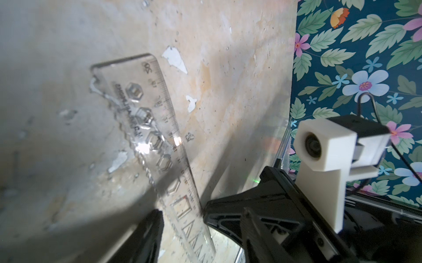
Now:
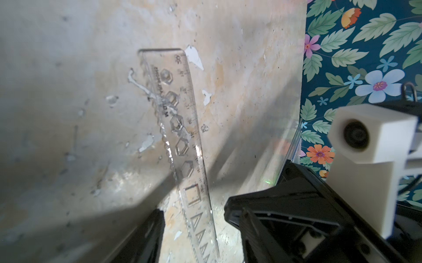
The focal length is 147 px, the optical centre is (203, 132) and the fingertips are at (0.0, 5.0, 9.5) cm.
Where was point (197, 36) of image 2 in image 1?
[178, 36]
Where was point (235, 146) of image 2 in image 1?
[224, 152]
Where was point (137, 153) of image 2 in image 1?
[105, 174]
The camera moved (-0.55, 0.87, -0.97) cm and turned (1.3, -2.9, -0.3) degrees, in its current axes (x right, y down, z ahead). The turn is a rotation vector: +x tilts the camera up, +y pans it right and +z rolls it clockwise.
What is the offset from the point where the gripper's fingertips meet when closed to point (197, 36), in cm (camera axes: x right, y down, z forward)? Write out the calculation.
In image 1: (178, 36)
Lens distortion: small, but non-square pixels can throw off triangulation
Estimated depth ≈ 9.9 cm
Right of the camera ≈ -0.4 cm
Down from the camera ≈ -6.1 cm
Offset = (right, down, depth) − fingertips = (-0.4, -6.1, 9.9) − (0.0, 5.0, 9.5) = (-0.4, -11.1, 0.4) cm
Is that point where the fingertips would close? no
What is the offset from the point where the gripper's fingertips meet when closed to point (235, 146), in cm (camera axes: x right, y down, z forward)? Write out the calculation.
In image 1: (224, 152)
Lens distortion: small
Without the rotation = (224, 152) rotated by (-1.3, 2.9, 0.3) degrees = (232, 156)
Disparity in y = 156 − 146 = 10 px
Pixels from centre = 156 − 132 = 24 px
Depth = (focal length × move down − pixels from centre × move ahead) ÷ disparity = (147 × 0.87 − 24 × (-0.97)) ÷ 10 = (127.89 − (-23.28)) ÷ 10 = 151.17 ÷ 10 = 15.1 cm
Right of the camera = (x − centre x) × depth ÷ focal length = (235 − 203) × 15.1 ÷ 147 = 3.3 cm
Down from the camera = (y − centre y) × depth ÷ focal length = (146 − 132) × 15.1 ÷ 147 = 1.4 cm
Offset = (right, down, depth) − fingertips = (3.3, 1.4, 15.1) − (0.0, 5.0, 9.5) = (3.3, -3.6, 5.6) cm
Is that point where the fingertips would close? no
